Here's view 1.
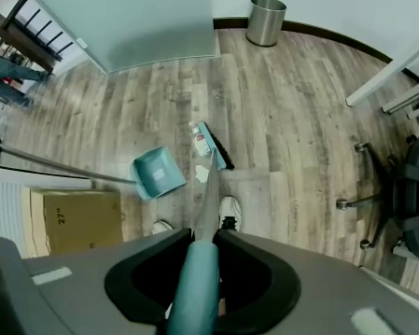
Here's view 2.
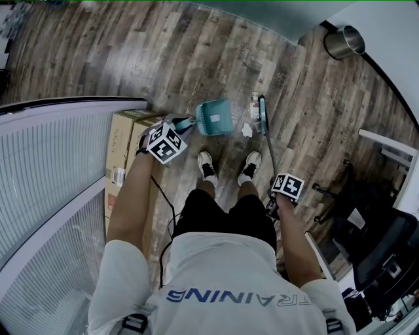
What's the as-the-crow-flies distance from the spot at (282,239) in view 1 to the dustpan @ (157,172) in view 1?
The vector from the spot at (282,239) in view 1 to the dustpan @ (157,172) in view 1 has a length of 28.9 inches.
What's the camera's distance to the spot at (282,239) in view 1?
The depth at the spot at (282,239) in view 1 is 25.2 inches.
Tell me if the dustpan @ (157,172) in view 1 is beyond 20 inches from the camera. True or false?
true
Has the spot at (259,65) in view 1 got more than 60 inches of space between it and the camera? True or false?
false
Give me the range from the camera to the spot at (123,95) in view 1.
Along the camera's viewing axis, the spot at (123,95) in view 1 is 32.1 inches out.
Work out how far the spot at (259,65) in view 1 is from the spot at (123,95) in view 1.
The distance from the spot at (259,65) in view 1 to the spot at (123,95) in view 1 is 37.1 inches.
